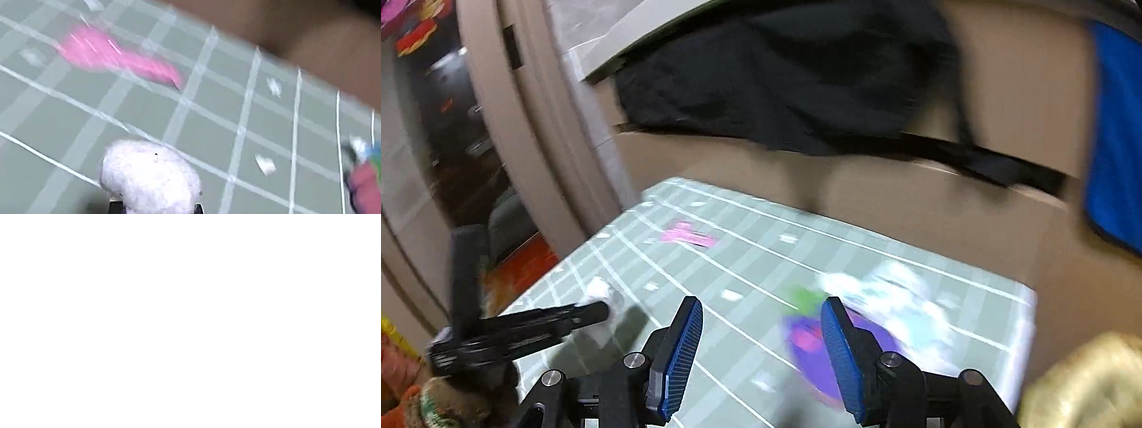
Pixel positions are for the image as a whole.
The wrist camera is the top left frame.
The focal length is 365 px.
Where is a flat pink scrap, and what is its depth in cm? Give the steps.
Position in the image: (120, 61)
Edge pixels: (64, 37), (181, 88)
Size in pixels = √((181 - 64)² + (88 - 37)²) = 128 px
True size ≈ 10.2 cm
Distance = focal length × true size / size in pixels = 365 × 10.2 / 128 = 29.1 cm
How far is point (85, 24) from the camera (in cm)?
30.1
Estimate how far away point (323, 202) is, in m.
0.244
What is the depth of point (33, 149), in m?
0.201
